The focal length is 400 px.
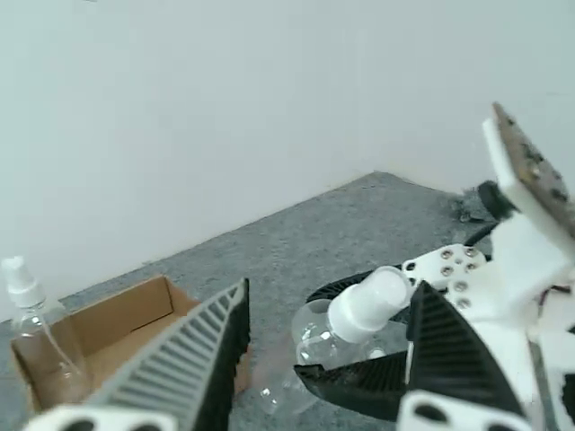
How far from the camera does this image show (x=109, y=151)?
508 millimetres

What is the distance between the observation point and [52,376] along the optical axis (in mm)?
395

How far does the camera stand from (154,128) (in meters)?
0.537

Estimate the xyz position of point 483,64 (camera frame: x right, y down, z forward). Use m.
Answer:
(0.313, -0.243, 0.644)

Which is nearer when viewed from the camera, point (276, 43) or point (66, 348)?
point (66, 348)

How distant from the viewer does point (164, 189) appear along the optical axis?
0.575 meters

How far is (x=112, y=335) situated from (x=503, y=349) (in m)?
0.394

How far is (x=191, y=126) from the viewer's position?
571 millimetres

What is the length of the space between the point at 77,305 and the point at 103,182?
15.7 cm

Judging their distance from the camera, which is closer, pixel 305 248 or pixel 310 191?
pixel 305 248

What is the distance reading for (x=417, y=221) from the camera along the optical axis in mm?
667

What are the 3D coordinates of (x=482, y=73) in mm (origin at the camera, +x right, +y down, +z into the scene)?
(314, -232, 652)

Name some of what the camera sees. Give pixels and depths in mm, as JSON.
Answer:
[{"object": "held bottle", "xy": [359, 310], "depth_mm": 187}]

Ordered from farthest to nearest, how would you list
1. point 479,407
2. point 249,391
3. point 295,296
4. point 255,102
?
point 255,102
point 295,296
point 249,391
point 479,407

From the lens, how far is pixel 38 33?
1.370 feet

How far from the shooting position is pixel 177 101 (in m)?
0.545

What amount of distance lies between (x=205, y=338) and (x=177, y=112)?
50.0 centimetres

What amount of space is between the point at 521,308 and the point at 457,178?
2.120 ft
